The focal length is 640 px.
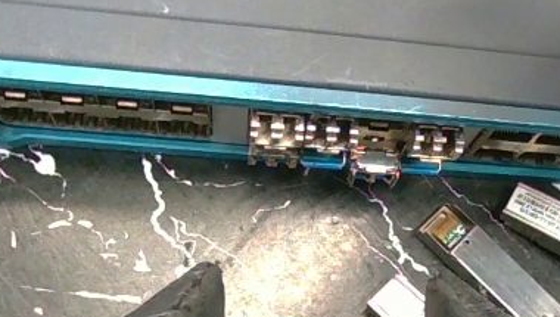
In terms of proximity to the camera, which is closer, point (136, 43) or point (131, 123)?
point (136, 43)

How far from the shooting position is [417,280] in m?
0.187

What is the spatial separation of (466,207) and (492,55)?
5.2 cm

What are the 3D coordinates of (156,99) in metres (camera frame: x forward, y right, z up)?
(0.162, -0.030, 0.014)

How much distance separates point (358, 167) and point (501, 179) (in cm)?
5.7

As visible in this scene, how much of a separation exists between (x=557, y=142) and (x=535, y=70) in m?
0.025

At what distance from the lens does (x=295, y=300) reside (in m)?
0.182

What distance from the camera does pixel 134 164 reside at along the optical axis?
196 mm

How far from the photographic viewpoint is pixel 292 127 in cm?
17.1

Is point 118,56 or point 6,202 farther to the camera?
point 6,202

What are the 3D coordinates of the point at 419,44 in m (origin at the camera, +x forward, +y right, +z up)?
(0.169, 0.037, 0.030)

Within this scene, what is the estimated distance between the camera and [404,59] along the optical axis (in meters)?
0.167

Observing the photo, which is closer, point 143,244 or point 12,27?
point 12,27

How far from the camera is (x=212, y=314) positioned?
0.451 ft

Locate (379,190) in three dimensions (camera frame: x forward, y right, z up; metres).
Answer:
(0.199, 0.032, -0.010)

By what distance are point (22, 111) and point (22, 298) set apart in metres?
0.052

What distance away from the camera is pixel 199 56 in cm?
16.3

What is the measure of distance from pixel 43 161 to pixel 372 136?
0.097m

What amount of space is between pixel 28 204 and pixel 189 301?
91 millimetres

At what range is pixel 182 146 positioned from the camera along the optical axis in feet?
0.635

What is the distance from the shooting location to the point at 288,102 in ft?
0.525
